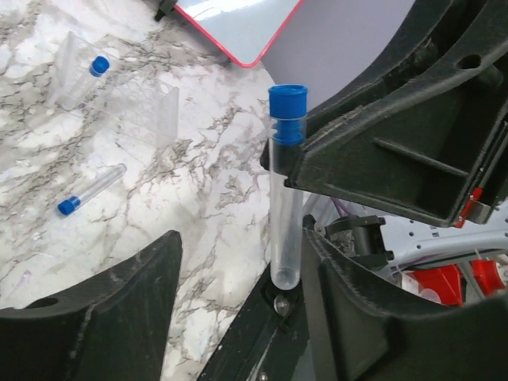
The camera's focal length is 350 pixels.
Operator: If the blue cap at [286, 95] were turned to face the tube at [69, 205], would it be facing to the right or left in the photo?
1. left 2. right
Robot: 1. left
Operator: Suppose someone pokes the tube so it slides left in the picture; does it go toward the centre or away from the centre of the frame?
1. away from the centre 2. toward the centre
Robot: 1. away from the centre
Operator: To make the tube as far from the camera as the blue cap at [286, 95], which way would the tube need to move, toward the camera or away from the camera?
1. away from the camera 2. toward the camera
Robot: 2. toward the camera
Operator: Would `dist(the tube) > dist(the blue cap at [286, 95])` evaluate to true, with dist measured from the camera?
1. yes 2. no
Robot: 1. yes
